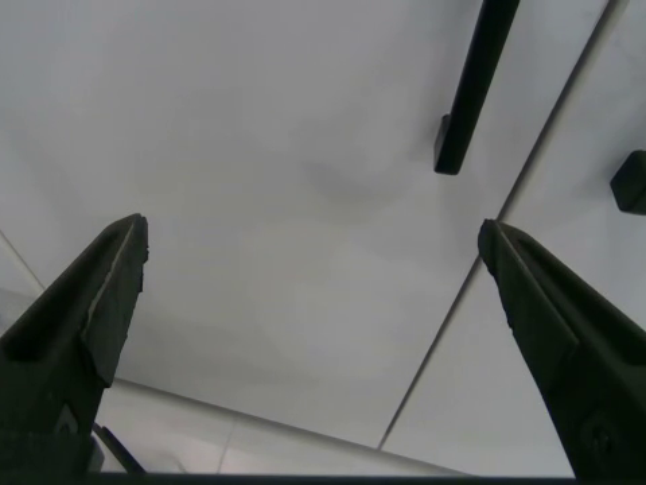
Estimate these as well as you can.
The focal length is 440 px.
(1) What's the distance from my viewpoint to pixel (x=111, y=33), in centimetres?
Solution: 20.5
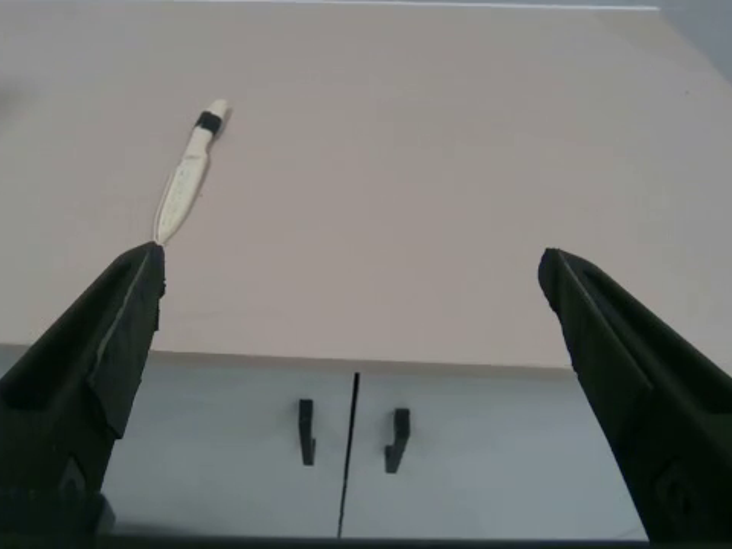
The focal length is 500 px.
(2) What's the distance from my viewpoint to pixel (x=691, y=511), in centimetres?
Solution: 8.2
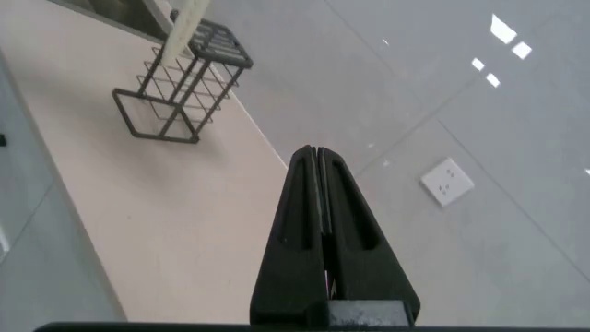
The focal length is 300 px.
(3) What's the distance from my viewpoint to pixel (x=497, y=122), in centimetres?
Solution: 63.0
